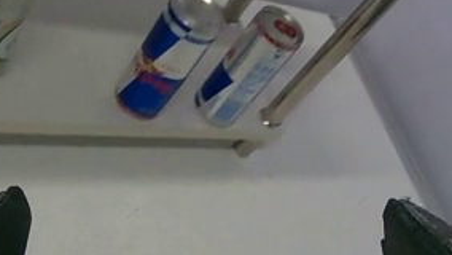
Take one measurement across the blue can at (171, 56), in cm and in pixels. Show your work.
Real size ≈ 5.0 cm
Endpoints: (144, 39), (192, 69)
Apparent size = √((192 − 144)² + (69 − 39)²) = 57 px
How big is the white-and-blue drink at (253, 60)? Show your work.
Real size ≈ 14.0 cm
Endpoints: (207, 119), (289, 16)
Apparent size = √((289 − 207)² + (119 − 16)²) = 132 px
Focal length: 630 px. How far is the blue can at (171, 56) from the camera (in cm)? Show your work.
Distance = focal length × real size / apparent size = 630 × 5.0 / 57 = 55.3 cm
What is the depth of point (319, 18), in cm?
105.9
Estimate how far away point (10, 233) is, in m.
0.14
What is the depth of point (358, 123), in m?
0.93
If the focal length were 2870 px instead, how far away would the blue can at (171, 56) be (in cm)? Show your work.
Distance = focal length × real size / apparent size = 2870 × 5.0 / 57 = 251.8 cm
